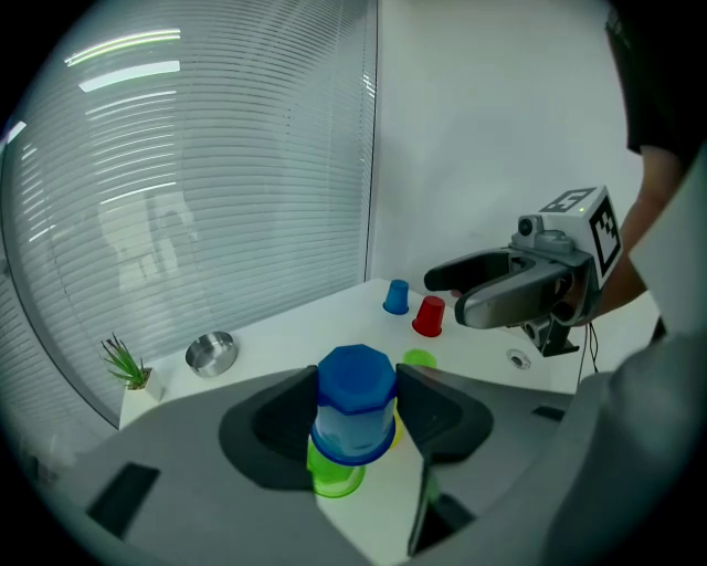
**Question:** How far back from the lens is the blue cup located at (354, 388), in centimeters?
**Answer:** 8.2

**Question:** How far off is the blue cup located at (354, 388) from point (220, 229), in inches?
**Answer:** 16.4

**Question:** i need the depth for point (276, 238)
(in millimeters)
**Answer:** 412

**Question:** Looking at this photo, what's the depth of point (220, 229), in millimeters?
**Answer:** 308

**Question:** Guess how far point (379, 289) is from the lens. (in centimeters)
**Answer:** 55.7

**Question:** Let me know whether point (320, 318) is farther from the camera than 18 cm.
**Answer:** yes

